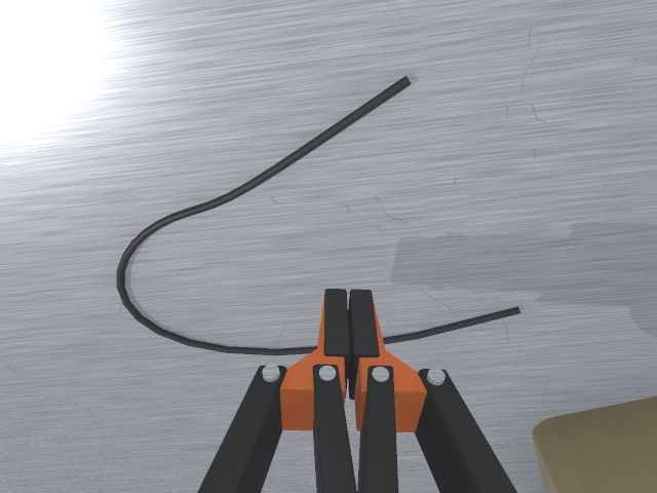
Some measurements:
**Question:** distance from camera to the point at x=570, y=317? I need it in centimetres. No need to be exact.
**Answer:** From where the picture was taken, the point at x=570, y=317 is about 19 cm away.

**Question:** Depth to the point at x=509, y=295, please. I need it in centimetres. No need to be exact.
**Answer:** The camera is separated from the point at x=509, y=295 by 18 cm.

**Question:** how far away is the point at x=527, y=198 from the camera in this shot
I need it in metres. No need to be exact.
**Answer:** The z-distance from the camera to the point at x=527, y=198 is 0.15 m.

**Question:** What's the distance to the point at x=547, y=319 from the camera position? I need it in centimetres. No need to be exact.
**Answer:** The estimated depth of the point at x=547, y=319 from the camera is 19 cm.

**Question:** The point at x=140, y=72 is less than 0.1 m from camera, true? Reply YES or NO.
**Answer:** NO

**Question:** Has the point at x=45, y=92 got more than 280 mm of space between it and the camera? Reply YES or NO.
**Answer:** NO

